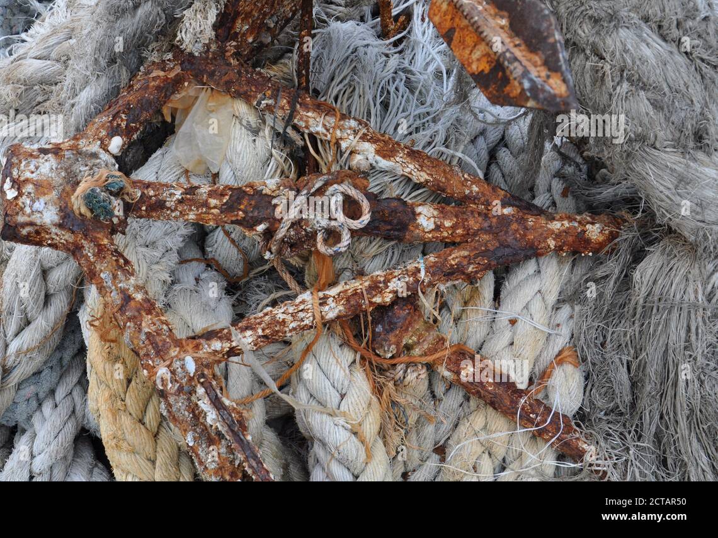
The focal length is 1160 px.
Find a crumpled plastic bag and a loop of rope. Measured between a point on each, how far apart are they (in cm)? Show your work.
Crumpled plastic bag: pixel (204, 131), depth ≈ 141.8 cm
Loop of rope: pixel (341, 221), depth ≈ 131.4 cm
Offset across the image ≈ 19.9 cm
Depth offset = 141.8 − 131.4 = 10.4 cm
Distance = √(offset across the image² + depth offset²) = √(19.9² + 10.4²) = 22.5 cm
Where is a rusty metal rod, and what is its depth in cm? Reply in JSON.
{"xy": [382, 216], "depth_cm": 134.4}
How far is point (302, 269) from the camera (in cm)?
145.5
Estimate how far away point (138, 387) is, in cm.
140.4
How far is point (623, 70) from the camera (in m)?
1.308
